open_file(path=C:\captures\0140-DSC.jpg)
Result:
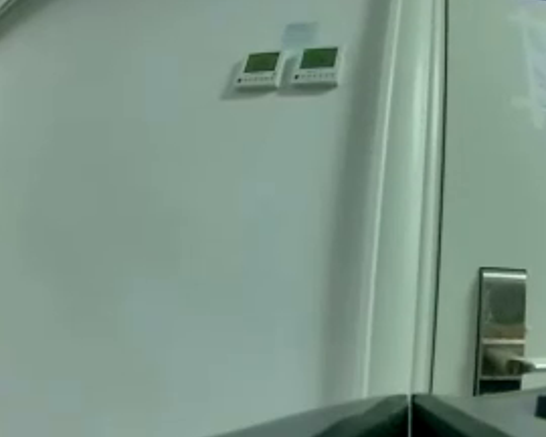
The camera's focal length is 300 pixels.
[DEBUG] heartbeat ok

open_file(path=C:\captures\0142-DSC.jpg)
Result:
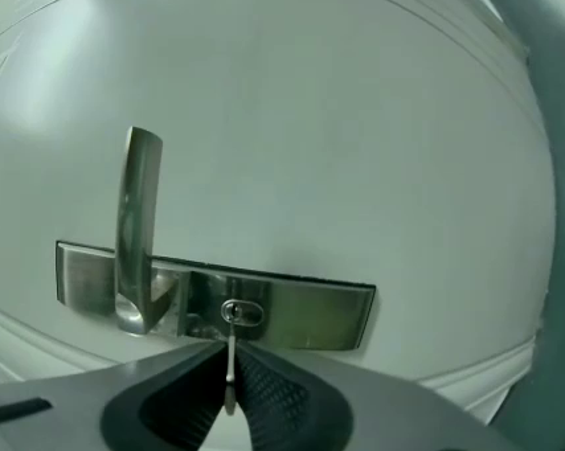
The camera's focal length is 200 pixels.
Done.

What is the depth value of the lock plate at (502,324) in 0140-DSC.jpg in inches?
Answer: 11.9 inches
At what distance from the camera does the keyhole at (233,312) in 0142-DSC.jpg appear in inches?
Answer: 6.2 inches
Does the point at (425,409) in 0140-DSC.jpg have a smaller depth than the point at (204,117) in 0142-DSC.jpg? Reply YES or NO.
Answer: YES
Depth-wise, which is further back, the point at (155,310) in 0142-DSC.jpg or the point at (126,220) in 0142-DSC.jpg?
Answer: the point at (155,310) in 0142-DSC.jpg
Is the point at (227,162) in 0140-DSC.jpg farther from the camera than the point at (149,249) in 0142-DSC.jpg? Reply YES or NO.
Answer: YES
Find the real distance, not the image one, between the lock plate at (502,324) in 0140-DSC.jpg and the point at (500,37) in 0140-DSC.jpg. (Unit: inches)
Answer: 20.3 inches
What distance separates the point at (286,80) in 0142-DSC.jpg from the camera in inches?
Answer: 7.1 inches
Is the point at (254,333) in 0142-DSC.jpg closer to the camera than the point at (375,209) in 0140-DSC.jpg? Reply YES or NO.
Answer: YES
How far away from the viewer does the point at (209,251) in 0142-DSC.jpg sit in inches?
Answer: 6.4 inches
